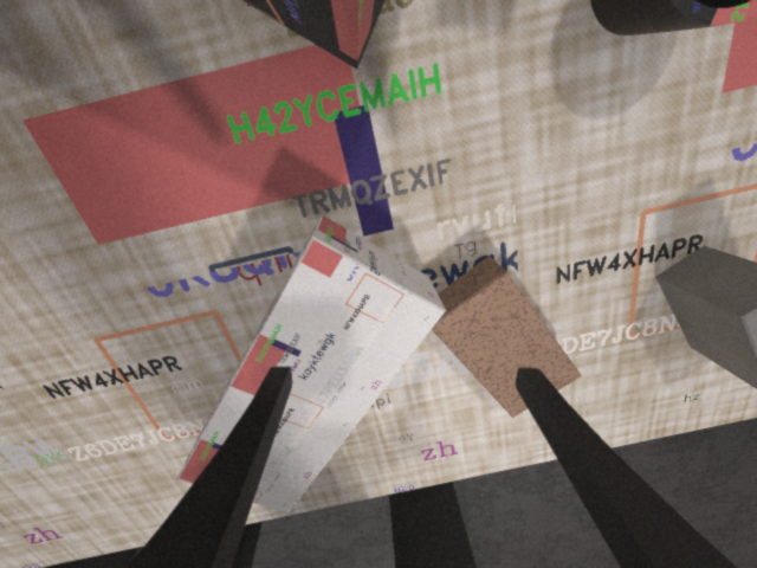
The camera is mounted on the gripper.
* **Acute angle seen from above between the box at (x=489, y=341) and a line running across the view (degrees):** 50°
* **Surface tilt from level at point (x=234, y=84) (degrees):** 0°
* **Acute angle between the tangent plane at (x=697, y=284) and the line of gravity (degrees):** 0°
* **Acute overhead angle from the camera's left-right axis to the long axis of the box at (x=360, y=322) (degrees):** 58°
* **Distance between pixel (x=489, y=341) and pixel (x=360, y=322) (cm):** 7 cm
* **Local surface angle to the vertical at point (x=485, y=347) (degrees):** 90°
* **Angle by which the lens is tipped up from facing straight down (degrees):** 24°
